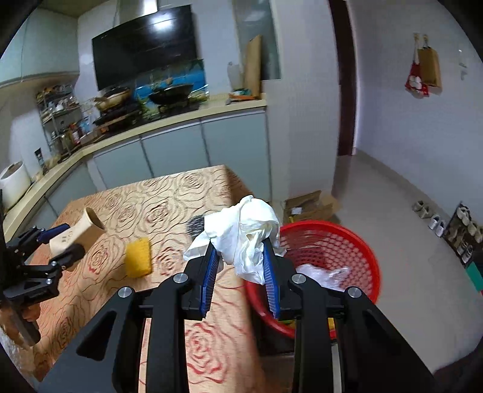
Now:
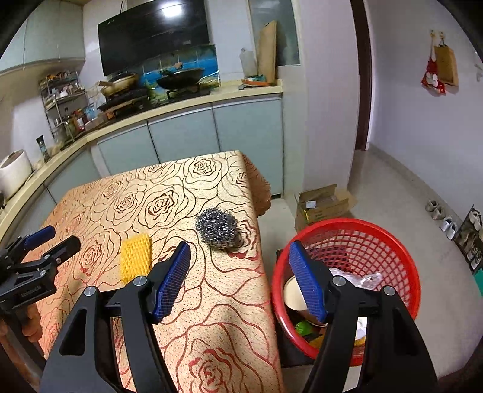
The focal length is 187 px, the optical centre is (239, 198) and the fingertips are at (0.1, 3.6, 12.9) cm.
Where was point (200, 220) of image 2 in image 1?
[189, 225]
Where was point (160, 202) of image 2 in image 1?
[156, 212]
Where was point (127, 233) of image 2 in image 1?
[130, 238]
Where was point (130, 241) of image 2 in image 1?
[133, 244]
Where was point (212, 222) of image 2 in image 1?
[198, 226]
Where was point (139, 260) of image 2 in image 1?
[142, 259]
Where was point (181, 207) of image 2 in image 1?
[174, 216]
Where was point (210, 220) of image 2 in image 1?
[197, 225]
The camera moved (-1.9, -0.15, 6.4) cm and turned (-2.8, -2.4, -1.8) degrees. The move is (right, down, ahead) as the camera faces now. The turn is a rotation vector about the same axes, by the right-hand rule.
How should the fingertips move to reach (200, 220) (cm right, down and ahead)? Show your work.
Same point in image 1: (189, 225)
Lens distortion: small
Corrected for the turn = (189, 225) rotated by (2.8, 2.4, 1.8) degrees = (197, 214)
Shift in y = 214 - 220 = -6 px, too small to triangulate
Depth by eye: about 22.5 cm
Right of the camera = (x - centre x) * depth / focal length = (200 - 239) * 22.5 / 187 = -4.7 cm
Down from the camera = (y - centre y) * depth / focal length = (220 - 198) * 22.5 / 187 = 2.6 cm
From the fingertips = (right, down, depth) - fingertips = (-4.7, 2.6, 22.5) - (0.1, 3.6, 12.9) = (-4.8, -1.0, 9.6) cm
Between the fingers? no
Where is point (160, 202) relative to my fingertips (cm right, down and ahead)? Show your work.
Same point in image 1: (156, 212)
Lens distortion: small
Corrected for the turn = (156, 212) rotated by (2.8, 2.4, 1.8) degrees = (165, 200)
Shift in x = 165 - 160 = 5 px, too small to triangulate
Depth by eye: about 33.1 cm
Right of the camera: about -15.1 cm
Down from the camera: about 0.7 cm
From the fingertips = (right, down, depth) - fingertips = (-15.1, 0.7, 33.1) - (0.1, 3.6, 12.9) = (-15.2, -2.9, 20.2) cm
Between the fingers? no
